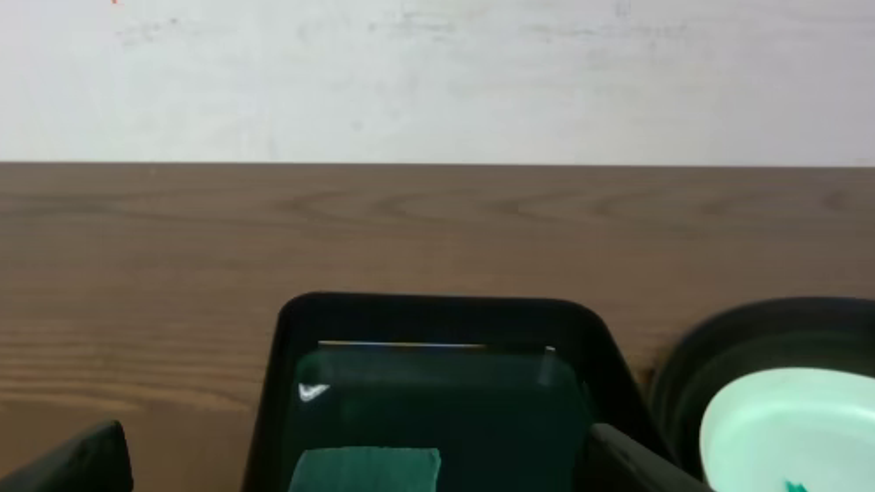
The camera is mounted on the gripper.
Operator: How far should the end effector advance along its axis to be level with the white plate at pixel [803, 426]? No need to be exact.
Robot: about 16 centimetres
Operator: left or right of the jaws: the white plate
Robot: right
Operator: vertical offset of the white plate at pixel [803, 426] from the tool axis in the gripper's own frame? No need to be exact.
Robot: 15 centimetres down
